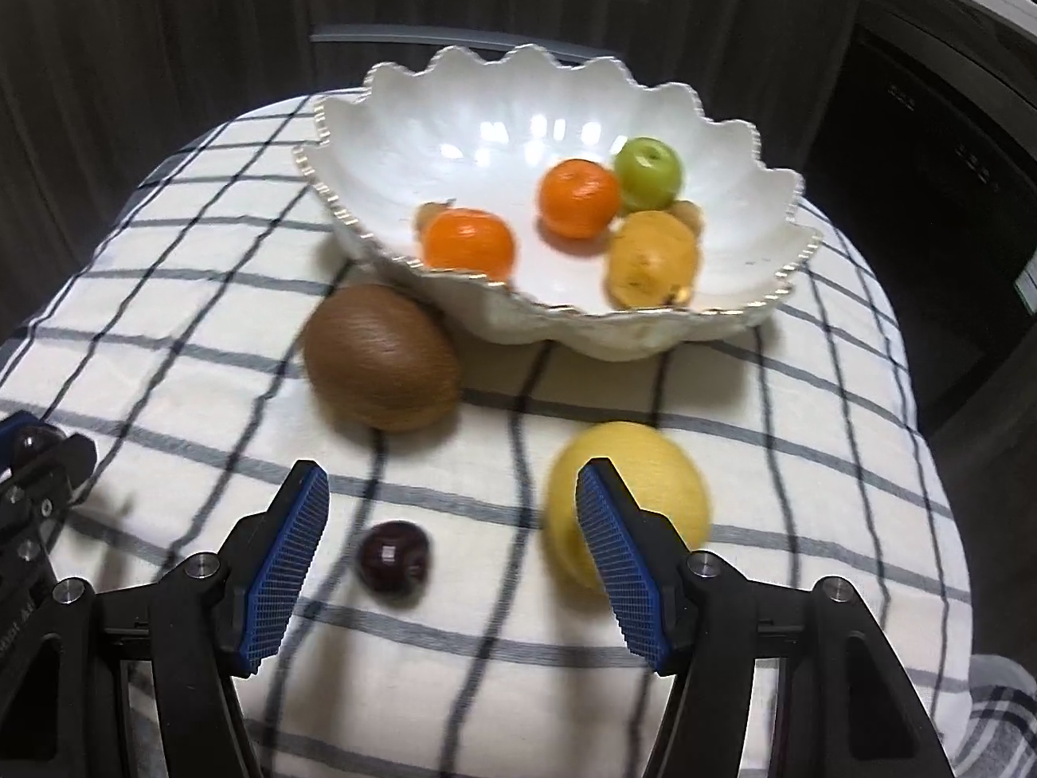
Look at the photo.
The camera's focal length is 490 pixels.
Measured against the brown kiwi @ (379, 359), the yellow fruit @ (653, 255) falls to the right in the image.
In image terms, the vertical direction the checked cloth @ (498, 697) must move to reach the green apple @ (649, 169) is up.
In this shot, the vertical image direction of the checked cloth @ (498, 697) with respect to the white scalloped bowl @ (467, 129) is down.
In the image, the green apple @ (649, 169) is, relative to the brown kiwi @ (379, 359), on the right.
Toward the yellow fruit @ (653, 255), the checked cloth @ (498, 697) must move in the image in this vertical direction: up.
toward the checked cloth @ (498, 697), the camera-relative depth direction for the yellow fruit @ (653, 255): closer
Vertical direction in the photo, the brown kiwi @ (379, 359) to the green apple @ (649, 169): up.
